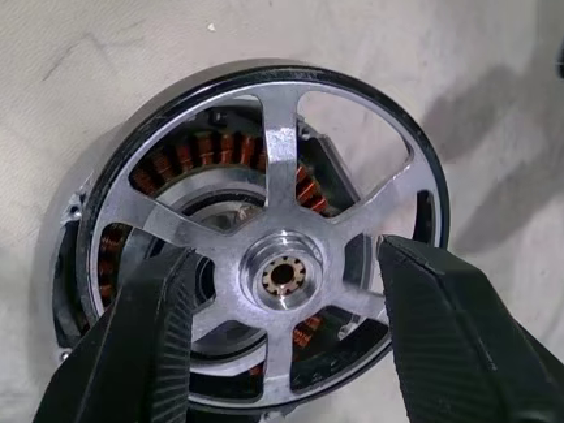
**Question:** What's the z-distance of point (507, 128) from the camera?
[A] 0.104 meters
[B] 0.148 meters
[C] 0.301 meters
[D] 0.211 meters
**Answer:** [D]

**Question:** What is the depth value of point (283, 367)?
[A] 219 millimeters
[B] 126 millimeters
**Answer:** [B]

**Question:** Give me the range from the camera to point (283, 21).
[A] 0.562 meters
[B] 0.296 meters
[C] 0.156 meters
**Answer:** [C]

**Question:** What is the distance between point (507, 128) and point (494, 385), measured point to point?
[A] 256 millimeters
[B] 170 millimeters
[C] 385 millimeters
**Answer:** [B]

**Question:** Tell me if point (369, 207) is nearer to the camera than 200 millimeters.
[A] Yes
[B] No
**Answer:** [A]

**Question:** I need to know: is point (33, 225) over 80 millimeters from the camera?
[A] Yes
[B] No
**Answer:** [A]

